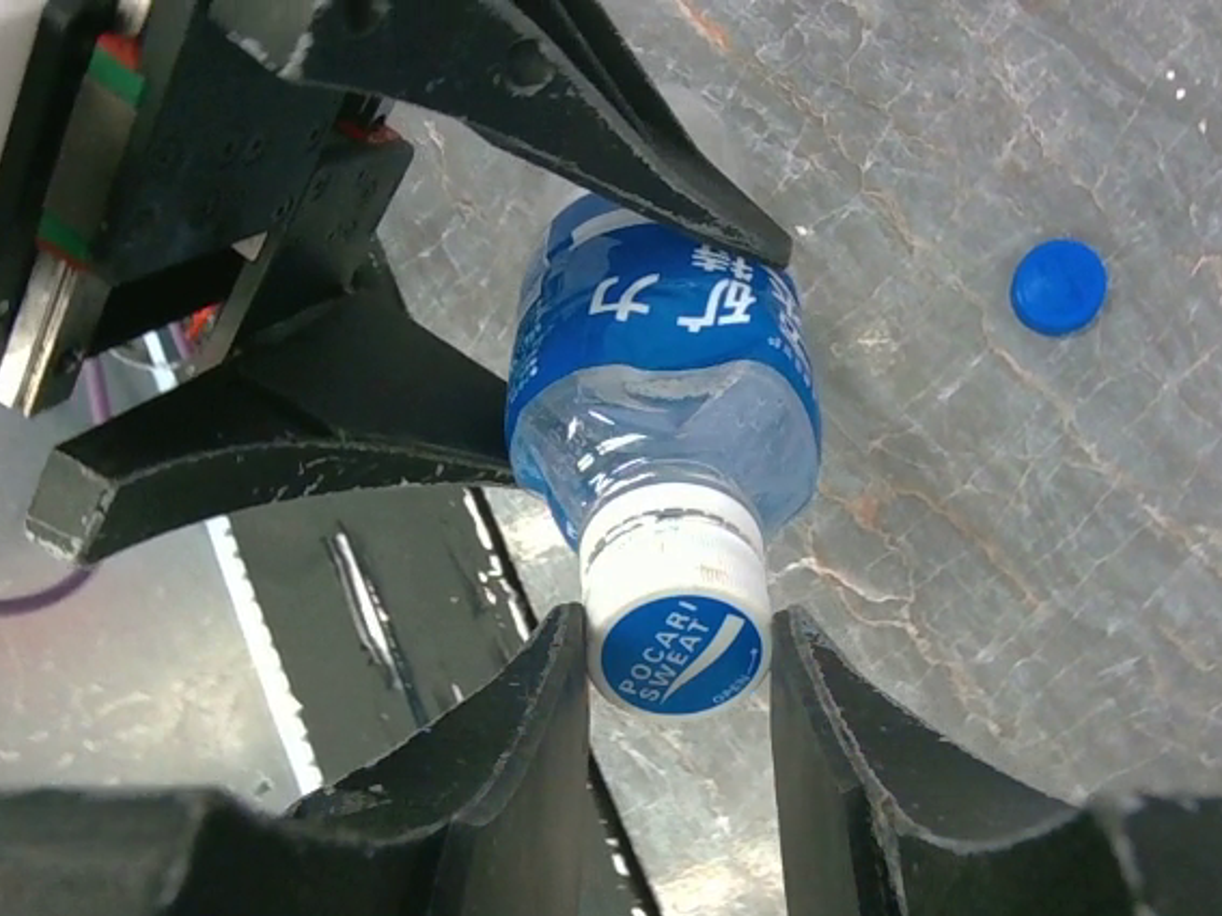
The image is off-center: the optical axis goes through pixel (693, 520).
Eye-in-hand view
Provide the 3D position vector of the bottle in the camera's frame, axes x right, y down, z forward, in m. [-0.006, -0.021, 0.166]
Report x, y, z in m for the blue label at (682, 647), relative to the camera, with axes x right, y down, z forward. [-0.002, 0.019, 0.138]
